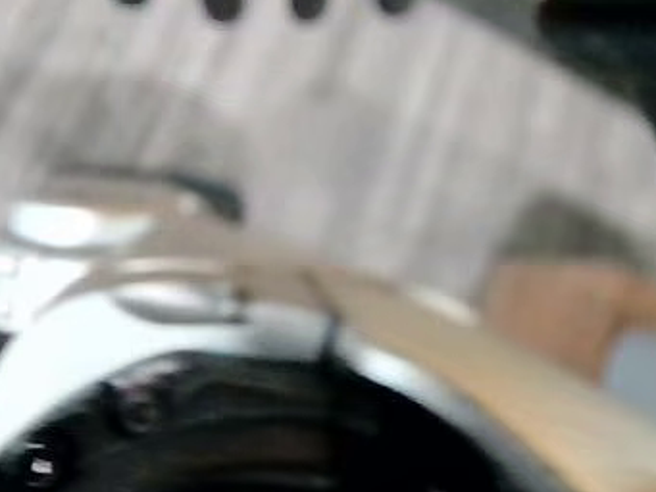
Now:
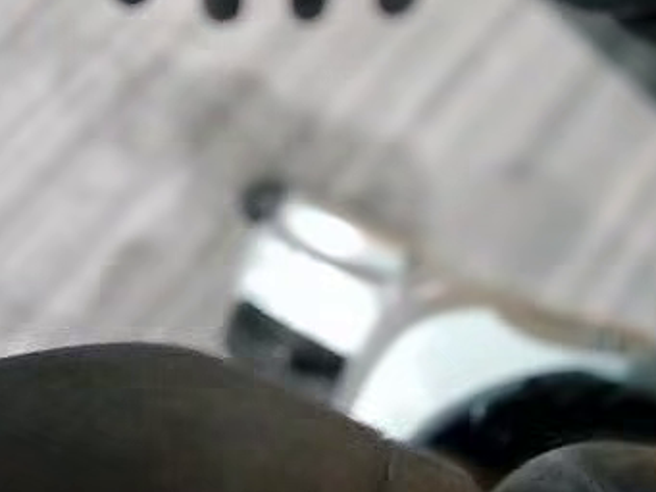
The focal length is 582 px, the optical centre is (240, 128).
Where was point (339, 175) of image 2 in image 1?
[150, 142]
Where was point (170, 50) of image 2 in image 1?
out of view
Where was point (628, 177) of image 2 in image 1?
[419, 71]
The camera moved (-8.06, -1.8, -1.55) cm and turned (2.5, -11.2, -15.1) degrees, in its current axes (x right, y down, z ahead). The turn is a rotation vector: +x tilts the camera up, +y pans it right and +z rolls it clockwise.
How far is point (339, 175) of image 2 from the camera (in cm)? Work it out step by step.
Same point in image 1: (150, 142)
Lens distortion: small
Without the rotation = (150, 142) rotated by (-2.5, 11.2, 15.1) degrees = (259, 158)
Disparity in x = 259 - 339 = -80 px
Pixels from centre = 259 - 240 = 19 px
Depth = (focal length × move right - pixels from centre × move ahead) / disparity = (582 × (-8.06) - 19 × (-1.55)) / (-80) = (-4690.92 - (-29.45)) / (-80) = -4661.47 / (-80) = 58.3 cm
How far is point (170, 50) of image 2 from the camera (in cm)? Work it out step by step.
Same point in image 1: out of view, so can't triangulate
Depth ≈ 59.2 cm
